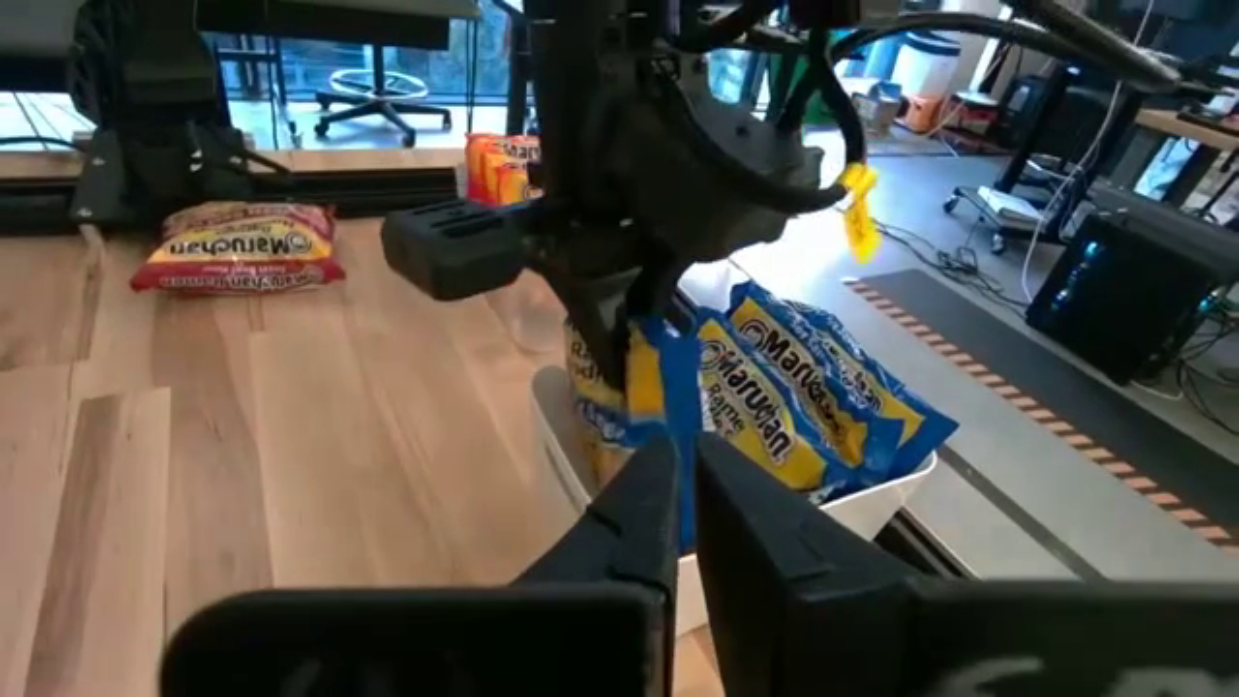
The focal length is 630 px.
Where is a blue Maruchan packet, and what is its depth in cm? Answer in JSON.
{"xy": [887, 428], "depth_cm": 28.8}
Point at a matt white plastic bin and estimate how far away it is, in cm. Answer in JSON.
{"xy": [866, 510], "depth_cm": 31.8}
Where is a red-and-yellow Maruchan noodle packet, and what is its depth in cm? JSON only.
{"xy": [242, 248], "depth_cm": 46.7}
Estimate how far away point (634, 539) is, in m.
0.067
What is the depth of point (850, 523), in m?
0.321
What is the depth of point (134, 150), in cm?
50.2
